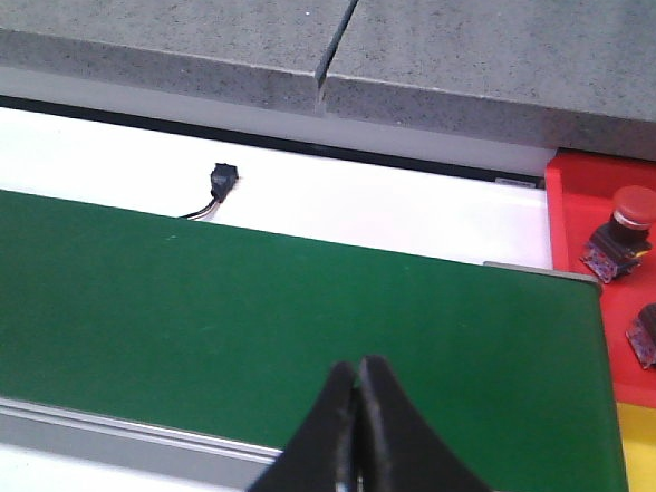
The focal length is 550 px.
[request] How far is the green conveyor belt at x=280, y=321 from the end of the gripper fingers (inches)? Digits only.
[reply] 8.7
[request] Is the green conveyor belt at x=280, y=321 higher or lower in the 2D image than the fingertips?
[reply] higher
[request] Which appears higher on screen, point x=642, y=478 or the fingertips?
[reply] the fingertips
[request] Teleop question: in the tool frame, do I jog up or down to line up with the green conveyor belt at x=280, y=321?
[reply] down
